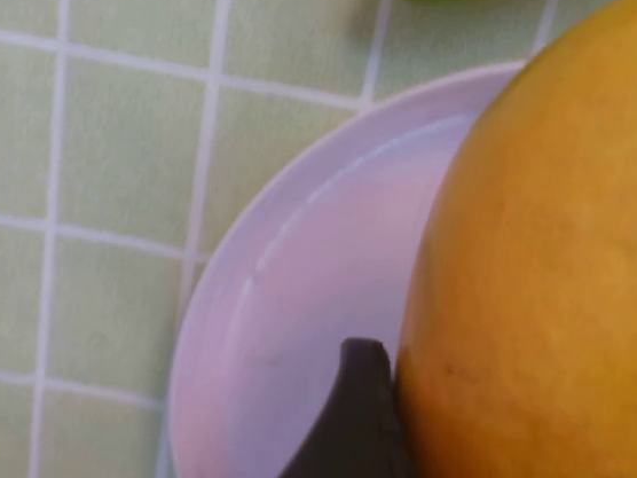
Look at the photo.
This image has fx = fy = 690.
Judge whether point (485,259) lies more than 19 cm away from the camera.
No
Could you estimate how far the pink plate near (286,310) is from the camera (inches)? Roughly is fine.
8 in
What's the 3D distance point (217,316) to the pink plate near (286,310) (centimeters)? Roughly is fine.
2 cm
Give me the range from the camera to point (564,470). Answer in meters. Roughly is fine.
0.07 m
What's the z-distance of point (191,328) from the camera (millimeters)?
205 mm
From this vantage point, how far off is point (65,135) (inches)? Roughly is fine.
8 in
